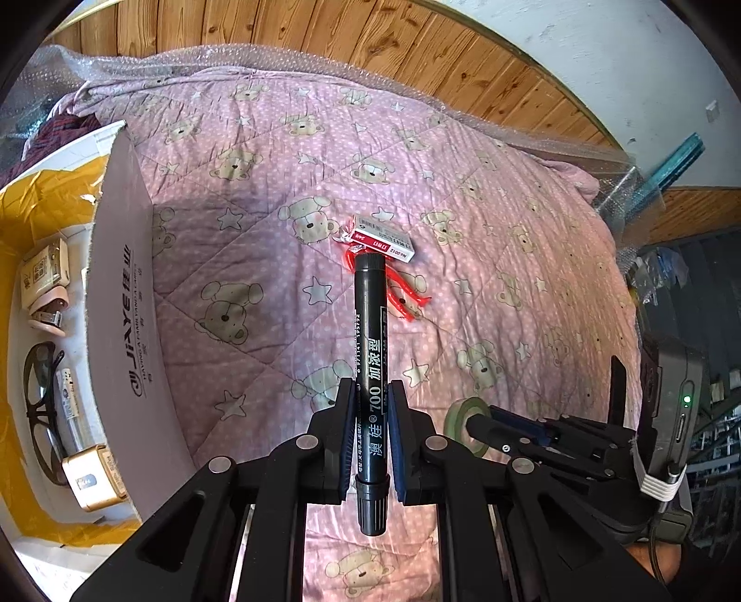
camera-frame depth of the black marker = 115 millimetres
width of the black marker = 13 millimetres
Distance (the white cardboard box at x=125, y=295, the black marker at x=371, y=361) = 169 millimetres
